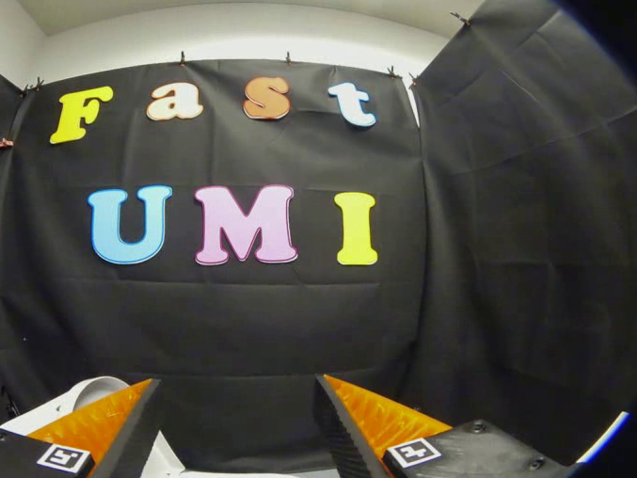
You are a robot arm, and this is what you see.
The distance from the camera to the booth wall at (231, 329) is 942 mm.
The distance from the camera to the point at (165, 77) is 1213 mm.
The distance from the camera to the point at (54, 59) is 1112 mm.
